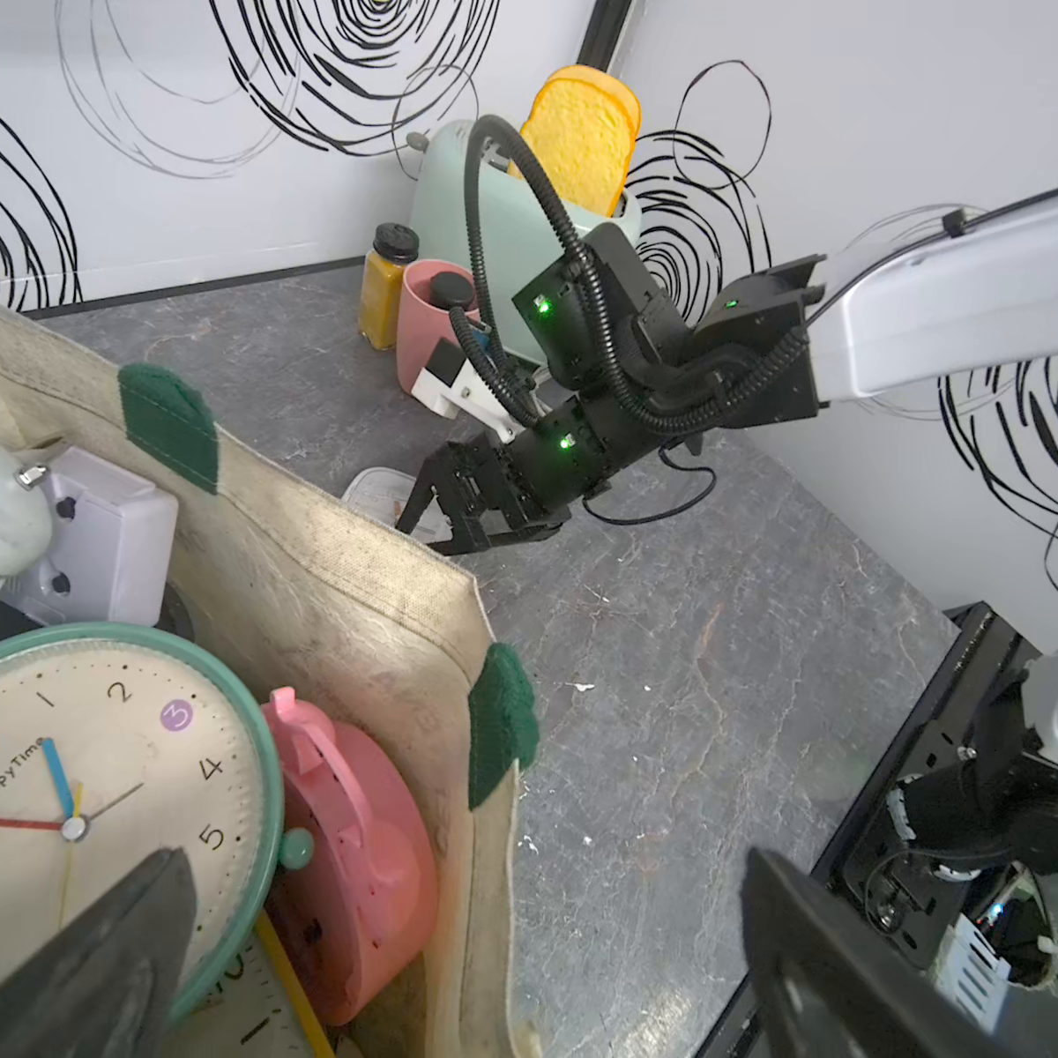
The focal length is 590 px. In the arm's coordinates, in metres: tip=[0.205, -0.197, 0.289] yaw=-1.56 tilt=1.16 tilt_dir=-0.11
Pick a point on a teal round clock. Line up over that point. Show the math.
Teal round clock: pixel (81, 751)
Spot straight below the gripper: (355, 964)
Gap right in the image ≈ -0.099 m
Gap up in the image ≈ 0.050 m
Image right, in the arm's axes = (cos(yaw), sin(yaw)) = (cos(-1.56), sin(-1.56)) = (0.011, -1.000)
Image up, in the arm's axes = (-sin(yaw), cos(yaw)) = (1.000, 0.011)
Move = gap right * image right + gap up * image up = -0.099 * (0.011, -1.000) + 0.050 * (1.000, 0.011) = (0.049, 0.100) m
Goal = tip + move = (0.205, -0.197) + (0.049, 0.100) = (0.254, -0.097) m
Length of the move = sqrt(0.049^2 + 0.100^2) = 0.111 m
Lined up before moving (within 0.02 m)? 0.111 >= 0.02, so no
